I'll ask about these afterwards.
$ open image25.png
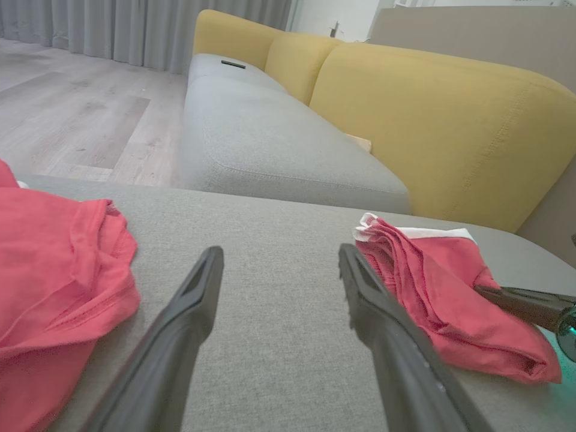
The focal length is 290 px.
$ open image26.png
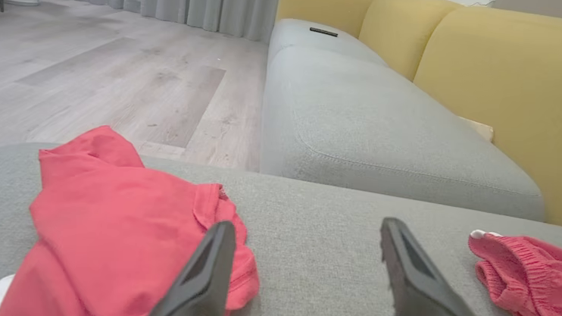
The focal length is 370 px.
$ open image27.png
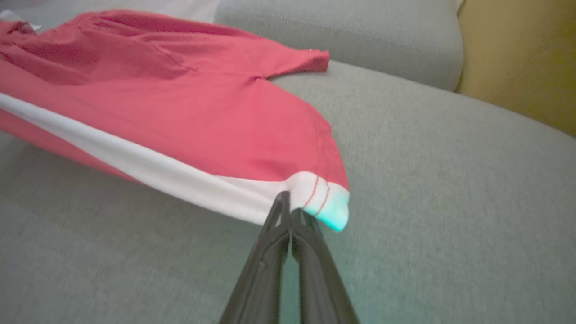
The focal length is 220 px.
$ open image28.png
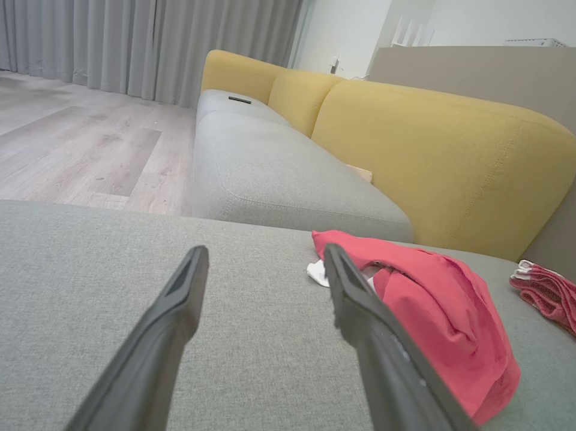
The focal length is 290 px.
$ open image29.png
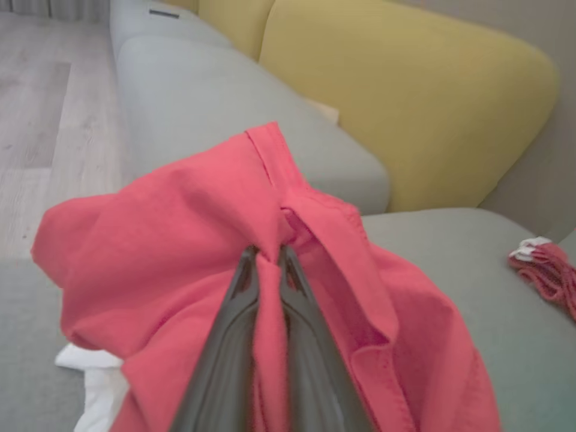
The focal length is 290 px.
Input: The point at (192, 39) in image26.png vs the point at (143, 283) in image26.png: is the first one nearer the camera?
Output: No.
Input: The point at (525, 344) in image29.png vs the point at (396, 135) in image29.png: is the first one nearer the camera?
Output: Yes.
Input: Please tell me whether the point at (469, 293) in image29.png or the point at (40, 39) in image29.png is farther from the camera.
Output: The point at (40, 39) in image29.png.
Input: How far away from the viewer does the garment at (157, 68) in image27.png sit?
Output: ~231 mm.
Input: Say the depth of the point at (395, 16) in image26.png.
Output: ~2067 mm.
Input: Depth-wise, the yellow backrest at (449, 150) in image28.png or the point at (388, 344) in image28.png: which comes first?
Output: The point at (388, 344) in image28.png.
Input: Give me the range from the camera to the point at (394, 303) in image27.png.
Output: ~148 mm.
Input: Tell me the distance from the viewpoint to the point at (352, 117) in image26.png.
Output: ~775 mm.
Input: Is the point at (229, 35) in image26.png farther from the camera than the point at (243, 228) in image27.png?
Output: Yes.
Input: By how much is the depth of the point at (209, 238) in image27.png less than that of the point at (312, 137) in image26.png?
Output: 538 mm.
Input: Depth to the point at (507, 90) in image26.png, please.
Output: ~1003 mm.
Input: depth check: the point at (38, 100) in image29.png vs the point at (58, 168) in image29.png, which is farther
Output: The point at (38, 100) in image29.png.
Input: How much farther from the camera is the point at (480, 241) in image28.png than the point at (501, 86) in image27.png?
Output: 428 mm.
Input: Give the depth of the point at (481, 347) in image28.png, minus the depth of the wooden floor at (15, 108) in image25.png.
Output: -1089 mm.
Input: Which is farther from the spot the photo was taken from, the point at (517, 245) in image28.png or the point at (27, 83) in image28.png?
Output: The point at (27, 83) in image28.png.
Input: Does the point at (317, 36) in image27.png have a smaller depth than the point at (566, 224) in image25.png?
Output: Yes.
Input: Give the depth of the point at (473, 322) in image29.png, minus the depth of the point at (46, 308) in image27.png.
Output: 210 mm.
